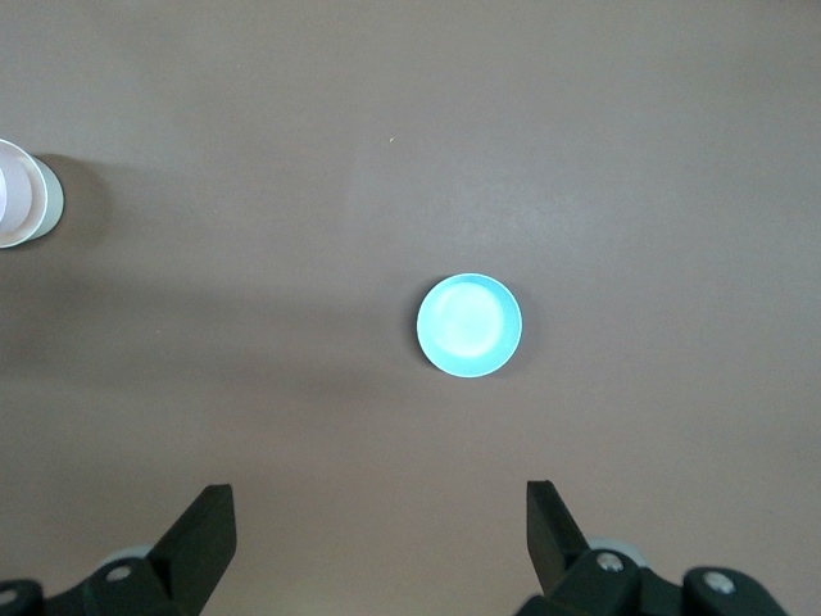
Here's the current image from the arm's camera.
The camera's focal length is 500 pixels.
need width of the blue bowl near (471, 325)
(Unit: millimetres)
125 millimetres
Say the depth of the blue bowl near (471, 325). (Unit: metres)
0.607 metres
